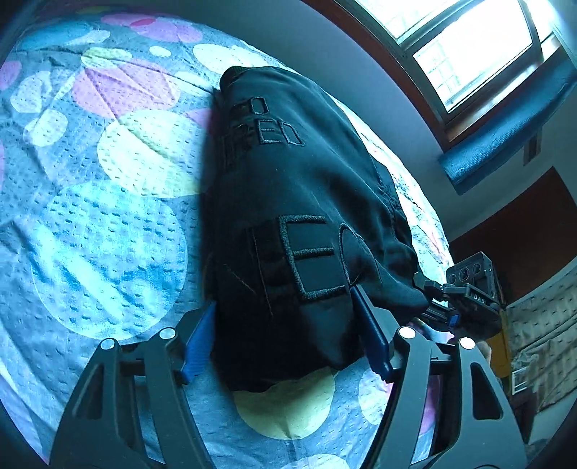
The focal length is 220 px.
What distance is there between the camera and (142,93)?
0.152 meters

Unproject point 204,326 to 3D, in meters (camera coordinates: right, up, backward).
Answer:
(-0.037, -0.041, -0.088)

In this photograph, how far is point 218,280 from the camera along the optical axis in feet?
0.379

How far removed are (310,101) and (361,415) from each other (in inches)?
12.02

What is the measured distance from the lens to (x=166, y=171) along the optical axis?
0.468 feet

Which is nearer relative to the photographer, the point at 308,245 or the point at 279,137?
the point at 308,245

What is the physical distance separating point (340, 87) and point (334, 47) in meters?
0.157

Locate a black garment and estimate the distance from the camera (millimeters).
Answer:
[296, 217], 117 millimeters

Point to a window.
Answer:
(469, 47)

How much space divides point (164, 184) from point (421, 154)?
46.68 inches

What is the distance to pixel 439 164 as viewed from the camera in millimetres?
1026

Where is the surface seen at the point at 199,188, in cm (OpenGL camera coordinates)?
(-6.6, 3.5, -15.6)

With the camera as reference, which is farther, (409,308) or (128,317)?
(409,308)

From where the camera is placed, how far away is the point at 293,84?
8.21 inches

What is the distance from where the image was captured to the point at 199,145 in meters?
0.175

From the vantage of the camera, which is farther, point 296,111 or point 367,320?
point 296,111

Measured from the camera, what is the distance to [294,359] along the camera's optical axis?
9.1cm

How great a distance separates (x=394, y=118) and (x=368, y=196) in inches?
32.26

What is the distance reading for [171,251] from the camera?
11.8cm
